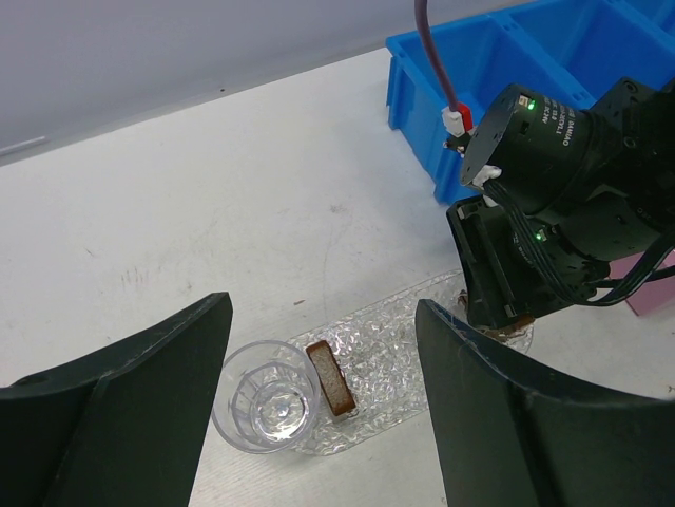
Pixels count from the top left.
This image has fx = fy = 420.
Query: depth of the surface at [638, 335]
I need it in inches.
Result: 16.6
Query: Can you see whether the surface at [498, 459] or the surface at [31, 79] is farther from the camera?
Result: surface at [31, 79]
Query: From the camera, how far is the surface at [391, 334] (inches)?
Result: 16.8
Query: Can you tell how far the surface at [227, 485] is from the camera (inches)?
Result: 14.2
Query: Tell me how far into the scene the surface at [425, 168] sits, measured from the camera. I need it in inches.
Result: 20.7
